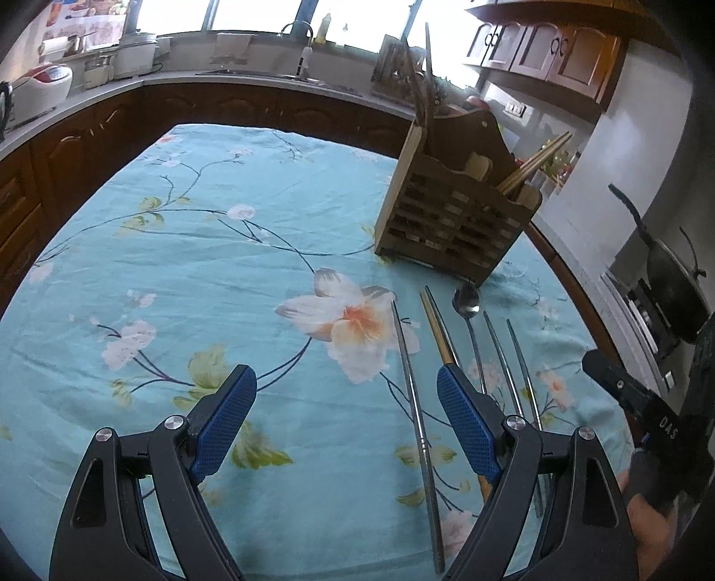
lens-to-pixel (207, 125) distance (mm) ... 423
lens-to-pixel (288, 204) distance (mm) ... 300
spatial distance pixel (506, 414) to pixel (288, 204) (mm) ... 308
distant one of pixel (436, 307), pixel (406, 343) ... pixel (436, 307)
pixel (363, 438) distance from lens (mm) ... 153
